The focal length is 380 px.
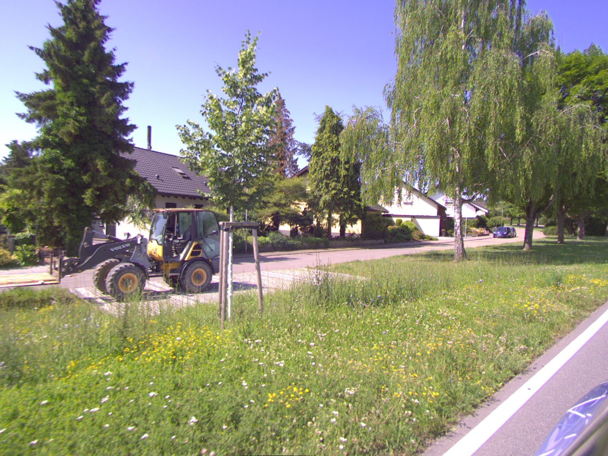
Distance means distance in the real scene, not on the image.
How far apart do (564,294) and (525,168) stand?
12.5m

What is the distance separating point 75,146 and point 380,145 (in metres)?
15.0

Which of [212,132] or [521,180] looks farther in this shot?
[521,180]

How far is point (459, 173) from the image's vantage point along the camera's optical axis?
1756 centimetres

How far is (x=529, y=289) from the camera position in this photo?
820 cm

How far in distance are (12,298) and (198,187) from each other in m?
6.87

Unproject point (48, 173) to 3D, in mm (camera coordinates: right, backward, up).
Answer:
(-11146, -15718, 2302)

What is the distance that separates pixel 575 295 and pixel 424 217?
45390 mm

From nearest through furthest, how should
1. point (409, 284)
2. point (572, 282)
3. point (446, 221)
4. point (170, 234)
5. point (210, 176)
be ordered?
point (210, 176)
point (409, 284)
point (572, 282)
point (170, 234)
point (446, 221)

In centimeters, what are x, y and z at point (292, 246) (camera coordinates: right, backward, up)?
(-86, -2724, -131)

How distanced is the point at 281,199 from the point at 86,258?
19213 millimetres

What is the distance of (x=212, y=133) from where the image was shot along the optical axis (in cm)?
569

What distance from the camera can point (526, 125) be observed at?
17.4m

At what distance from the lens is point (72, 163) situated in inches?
653

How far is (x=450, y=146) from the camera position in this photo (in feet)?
57.1

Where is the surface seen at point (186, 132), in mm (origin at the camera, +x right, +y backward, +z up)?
(-1920, -6020, 1497)

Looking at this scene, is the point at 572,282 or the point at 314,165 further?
the point at 314,165

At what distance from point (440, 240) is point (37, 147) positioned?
36381mm

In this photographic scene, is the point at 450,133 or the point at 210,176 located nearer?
the point at 210,176

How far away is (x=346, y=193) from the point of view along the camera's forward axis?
30.8m

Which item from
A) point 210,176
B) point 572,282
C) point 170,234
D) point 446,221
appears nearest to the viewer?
point 210,176

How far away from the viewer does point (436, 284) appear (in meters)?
7.85

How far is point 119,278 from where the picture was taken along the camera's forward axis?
963cm
